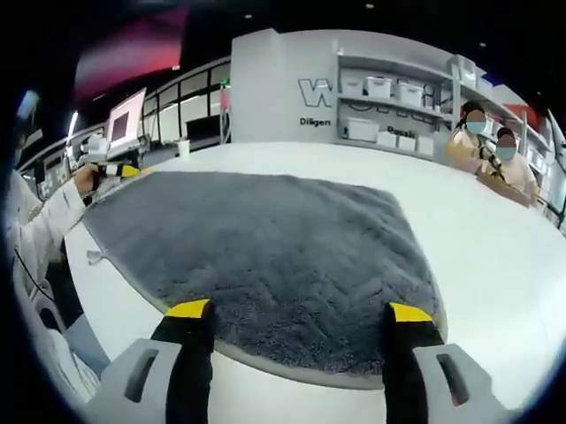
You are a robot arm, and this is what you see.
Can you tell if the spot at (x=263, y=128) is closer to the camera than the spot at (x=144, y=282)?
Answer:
no
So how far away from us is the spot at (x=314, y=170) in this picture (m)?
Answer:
The depth is 0.450m.
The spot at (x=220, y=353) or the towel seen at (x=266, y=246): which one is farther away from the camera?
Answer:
The towel seen at (x=266, y=246) is further away.
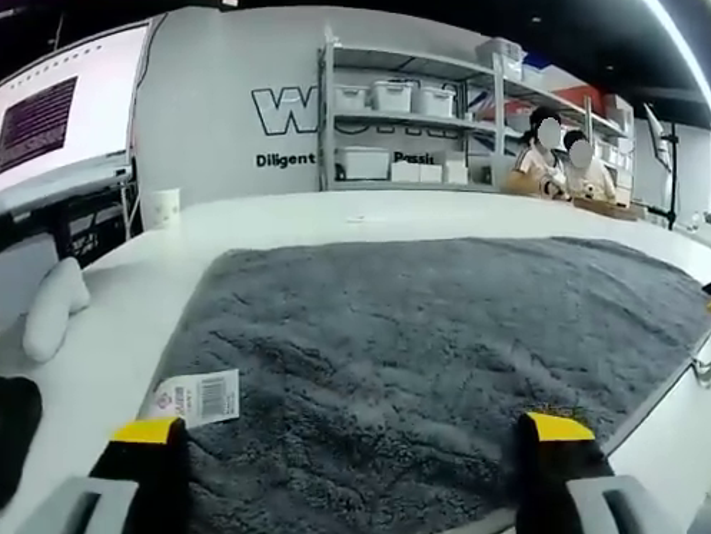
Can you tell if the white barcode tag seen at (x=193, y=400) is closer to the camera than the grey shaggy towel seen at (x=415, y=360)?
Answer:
yes
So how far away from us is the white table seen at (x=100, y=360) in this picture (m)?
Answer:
The depth is 0.141m.
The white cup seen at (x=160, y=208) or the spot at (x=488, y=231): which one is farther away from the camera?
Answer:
The white cup seen at (x=160, y=208) is further away.
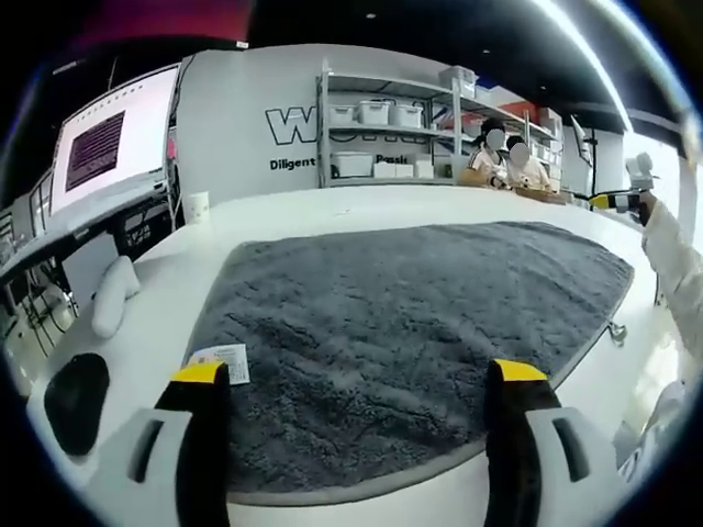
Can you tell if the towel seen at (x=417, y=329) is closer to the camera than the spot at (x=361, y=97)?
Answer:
yes
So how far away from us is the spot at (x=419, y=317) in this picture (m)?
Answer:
The depth is 0.168m.
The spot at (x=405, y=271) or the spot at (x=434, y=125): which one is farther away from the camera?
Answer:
The spot at (x=434, y=125) is further away.
